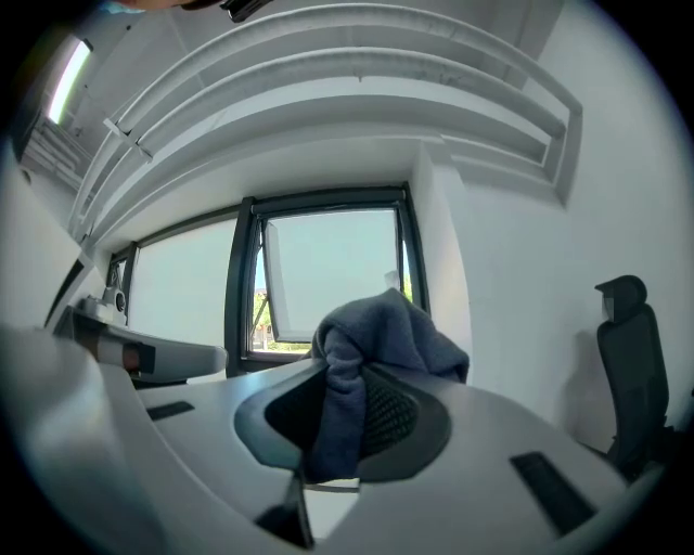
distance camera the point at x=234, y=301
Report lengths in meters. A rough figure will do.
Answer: ~0.70 m
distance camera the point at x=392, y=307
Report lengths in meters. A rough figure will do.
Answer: ~0.10 m
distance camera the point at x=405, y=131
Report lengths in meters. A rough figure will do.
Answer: ~0.54 m
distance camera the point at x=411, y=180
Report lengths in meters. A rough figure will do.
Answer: ~0.74 m
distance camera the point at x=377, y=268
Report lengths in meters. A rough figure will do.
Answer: ~0.94 m
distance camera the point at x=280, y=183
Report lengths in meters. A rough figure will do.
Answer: ~0.77 m
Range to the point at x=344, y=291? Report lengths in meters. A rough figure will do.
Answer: ~0.96 m
